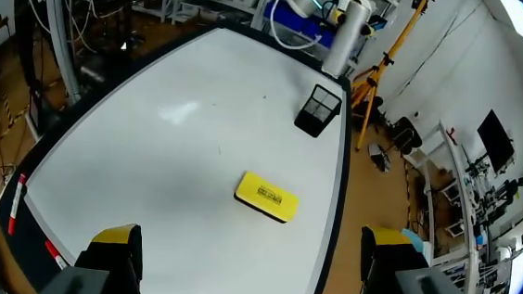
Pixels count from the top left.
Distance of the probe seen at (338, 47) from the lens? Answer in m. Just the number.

0.347

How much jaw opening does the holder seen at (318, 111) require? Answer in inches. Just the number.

2.9

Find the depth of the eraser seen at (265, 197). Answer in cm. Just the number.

32.2

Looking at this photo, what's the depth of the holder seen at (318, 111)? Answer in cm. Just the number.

43.3

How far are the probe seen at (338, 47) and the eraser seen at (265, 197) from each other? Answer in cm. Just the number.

33.5

